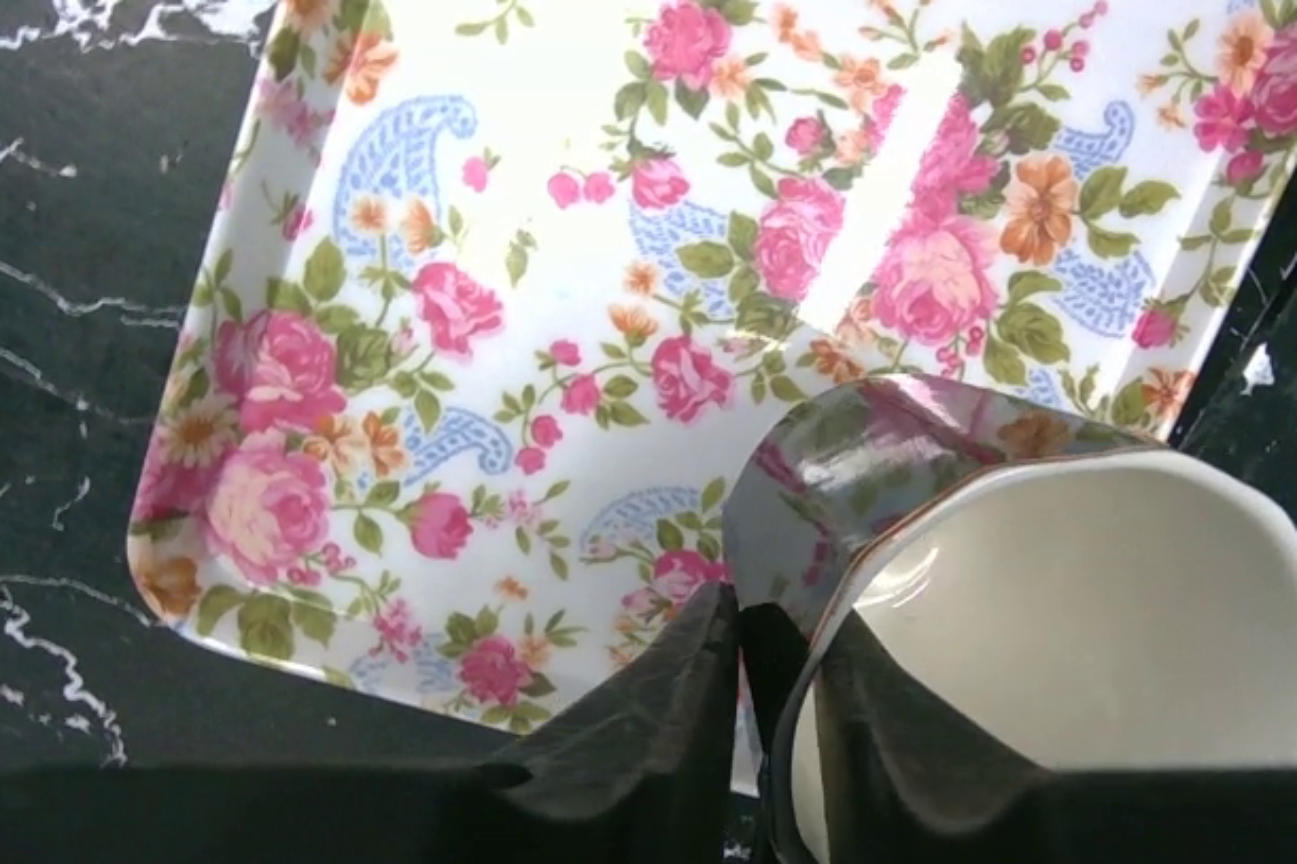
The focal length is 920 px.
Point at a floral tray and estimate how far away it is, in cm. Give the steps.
Location: (627, 202)
Opposite edges: (177, 353), (1202, 353)
Size in the image = 1202 - 177 = 1025 px
True size: about 22.8 cm
Distance from the camera = focal length * true size / size in the image = 920 * 22.8 / 1025 = 20.5 cm
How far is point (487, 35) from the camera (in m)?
0.19
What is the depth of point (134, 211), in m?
0.19
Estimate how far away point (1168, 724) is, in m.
0.15
